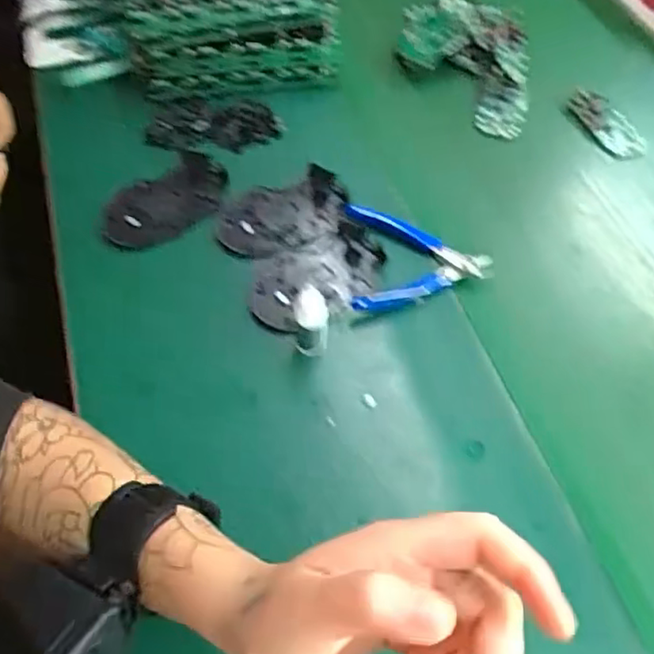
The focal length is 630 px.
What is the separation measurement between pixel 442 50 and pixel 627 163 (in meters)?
0.23

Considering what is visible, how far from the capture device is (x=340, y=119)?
626 mm

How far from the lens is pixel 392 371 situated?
0.48 m

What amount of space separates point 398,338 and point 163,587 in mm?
263

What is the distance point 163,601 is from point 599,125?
23.78 inches

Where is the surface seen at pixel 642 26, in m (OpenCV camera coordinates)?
(0.393, -0.374, 0.788)

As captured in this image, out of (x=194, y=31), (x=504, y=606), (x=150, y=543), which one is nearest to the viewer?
(x=504, y=606)

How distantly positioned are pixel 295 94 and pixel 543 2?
393 millimetres

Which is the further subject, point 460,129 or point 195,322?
point 460,129

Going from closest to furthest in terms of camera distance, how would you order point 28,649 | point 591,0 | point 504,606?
point 504,606, point 28,649, point 591,0

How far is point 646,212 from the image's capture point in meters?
0.59

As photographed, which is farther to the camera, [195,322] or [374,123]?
[374,123]

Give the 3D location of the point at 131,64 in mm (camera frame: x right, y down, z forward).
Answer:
(-196, -263, 635)

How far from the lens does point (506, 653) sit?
0.23 metres

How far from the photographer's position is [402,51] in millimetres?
694

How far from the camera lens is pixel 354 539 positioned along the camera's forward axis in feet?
0.81

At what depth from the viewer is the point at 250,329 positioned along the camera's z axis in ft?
1.59

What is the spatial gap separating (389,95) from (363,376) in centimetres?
33.5

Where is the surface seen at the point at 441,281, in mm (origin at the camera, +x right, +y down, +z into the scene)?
(94, -37, 518)

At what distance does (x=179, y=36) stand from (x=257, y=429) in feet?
1.31

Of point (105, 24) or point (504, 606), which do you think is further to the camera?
point (105, 24)

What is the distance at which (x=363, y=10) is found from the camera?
3.074 ft

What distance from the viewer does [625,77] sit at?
0.74m
